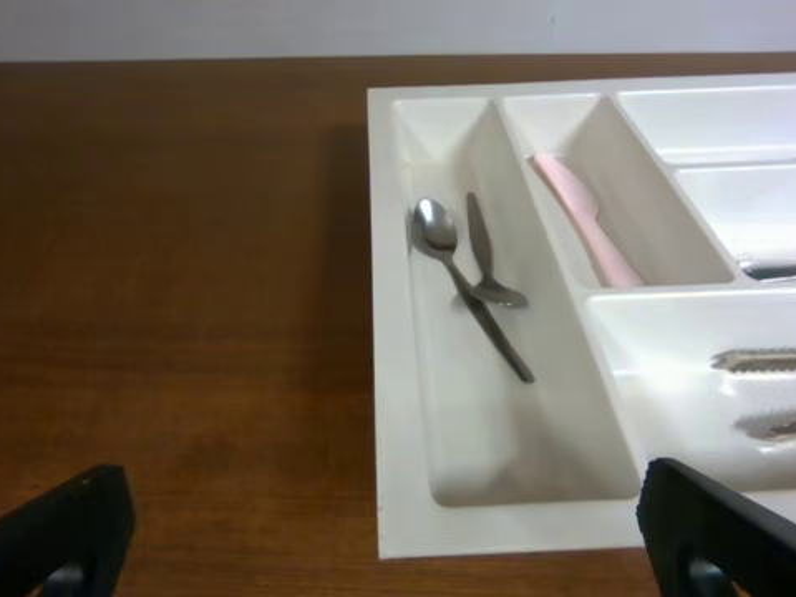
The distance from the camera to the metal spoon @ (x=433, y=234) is 0.338 metres.
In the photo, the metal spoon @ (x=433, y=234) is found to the right of the gripper.
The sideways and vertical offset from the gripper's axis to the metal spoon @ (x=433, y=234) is 0.026 metres right and 0.040 metres down.
